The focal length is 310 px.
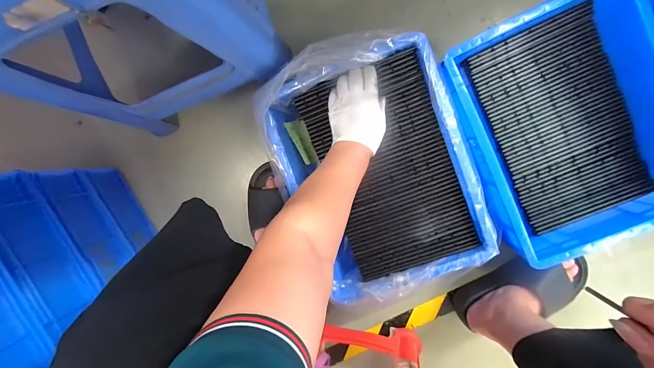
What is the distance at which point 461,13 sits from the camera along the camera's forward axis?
60.5cm

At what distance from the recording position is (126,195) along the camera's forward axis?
680 mm

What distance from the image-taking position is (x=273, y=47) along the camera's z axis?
0.552m

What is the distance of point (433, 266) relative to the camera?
56.4cm

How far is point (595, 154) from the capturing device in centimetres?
59.9

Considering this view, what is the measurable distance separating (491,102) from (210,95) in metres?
0.524

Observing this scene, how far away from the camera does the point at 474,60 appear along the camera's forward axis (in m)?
0.581

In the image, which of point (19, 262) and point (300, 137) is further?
point (300, 137)

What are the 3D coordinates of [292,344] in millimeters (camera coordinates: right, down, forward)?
(-24, 113, 221)

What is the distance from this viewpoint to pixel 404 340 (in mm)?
652

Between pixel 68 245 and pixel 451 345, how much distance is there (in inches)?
30.66

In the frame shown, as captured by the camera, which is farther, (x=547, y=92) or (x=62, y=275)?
(x=547, y=92)

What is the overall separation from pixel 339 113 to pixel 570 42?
17.82 inches

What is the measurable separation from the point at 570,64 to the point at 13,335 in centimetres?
95.9

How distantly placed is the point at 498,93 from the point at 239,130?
529 millimetres

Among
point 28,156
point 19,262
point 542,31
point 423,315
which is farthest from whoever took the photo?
point 28,156

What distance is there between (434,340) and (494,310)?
22.5cm

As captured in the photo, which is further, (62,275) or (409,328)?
(409,328)

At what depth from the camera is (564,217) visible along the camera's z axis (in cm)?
61.6

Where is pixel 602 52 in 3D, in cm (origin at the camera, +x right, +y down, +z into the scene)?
(50.5, -24.0, 57.4)

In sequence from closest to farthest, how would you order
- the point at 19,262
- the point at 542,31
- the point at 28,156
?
the point at 19,262
the point at 542,31
the point at 28,156

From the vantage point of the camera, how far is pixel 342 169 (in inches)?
16.39

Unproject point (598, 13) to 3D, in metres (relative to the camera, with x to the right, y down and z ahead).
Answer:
(0.478, -0.300, 0.553)
